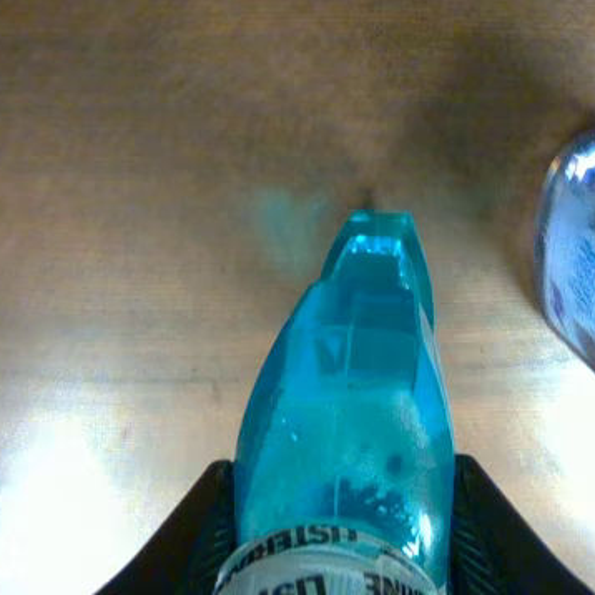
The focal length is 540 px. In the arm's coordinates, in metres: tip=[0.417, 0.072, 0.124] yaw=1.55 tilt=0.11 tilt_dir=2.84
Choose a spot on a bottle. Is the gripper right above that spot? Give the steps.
Bottle: pixel (341, 502)
Going straight down, the gripper lands at: (338, 267)
Gap right in the image ~ -0.001 m
Gap up in the image ~ 0.012 m (as if seen from straight overhead; perspective puts the point's pixel below the landing spot)
Image right, in the arm's axes = (cos(yaw), sin(yaw)) = (cos(1.55), sin(1.55)) = (0.021, 1.000)
Image up, in the arm's axes = (-sin(yaw), cos(yaw)) = (-1.000, 0.021)
Move = gap right * image right + gap up * image up = -0.001 * (0.021, 1.000) + 0.012 * (-1.000, 0.021) = (-0.012, -0.001) m
Goal = tip + move = (0.417, 0.072) + (-0.012, -0.001) = (0.405, 0.071) m
Distance to move = sqrt((-0.012)**2 + (-0.001)**2) = 0.012 m
Lined up (within 0.02 m)? 0.012 < 0.02, so yes
